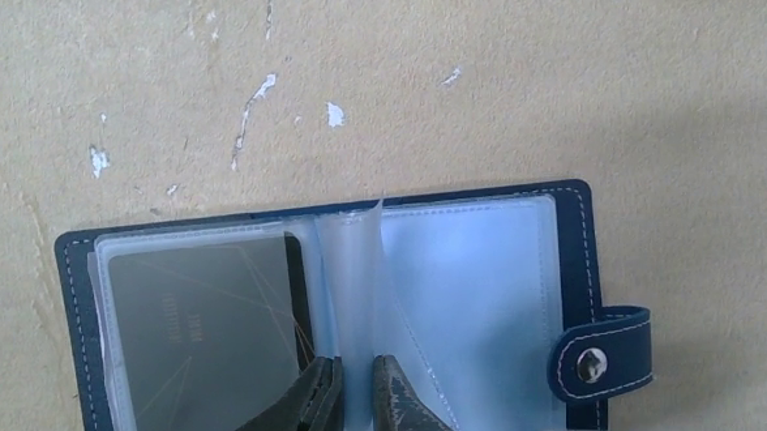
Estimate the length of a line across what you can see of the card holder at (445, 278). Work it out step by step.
Physical size ~ 16.9 cm
Edges: (83, 405), (648, 345)
Apparent size = sqrt((648 - 83)**2 + (405 - 345)**2) = 568 px
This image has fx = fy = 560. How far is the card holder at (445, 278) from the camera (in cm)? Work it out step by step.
Depth = focal length * physical size / apparent size = 560 * 16.9 / 568 = 16.7 cm
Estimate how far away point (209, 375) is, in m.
0.169
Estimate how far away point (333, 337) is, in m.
0.168
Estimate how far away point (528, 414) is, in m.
0.169
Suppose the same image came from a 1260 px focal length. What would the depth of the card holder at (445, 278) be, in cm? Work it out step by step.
Depth = focal length * physical size / apparent size = 1260 * 16.9 / 568 = 37.5 cm
